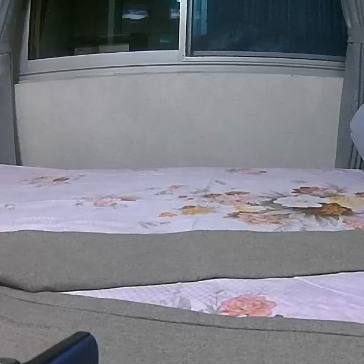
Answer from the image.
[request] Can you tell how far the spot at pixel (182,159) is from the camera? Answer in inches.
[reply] Around 79.2 inches.
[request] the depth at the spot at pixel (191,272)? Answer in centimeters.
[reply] Around 55.2 centimeters.
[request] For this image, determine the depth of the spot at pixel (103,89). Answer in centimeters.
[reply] Around 200.3 centimeters.
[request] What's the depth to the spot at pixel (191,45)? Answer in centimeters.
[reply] Around 200.0 centimeters.
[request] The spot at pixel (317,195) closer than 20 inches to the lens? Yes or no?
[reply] No.
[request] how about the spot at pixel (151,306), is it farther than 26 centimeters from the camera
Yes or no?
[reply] Yes.
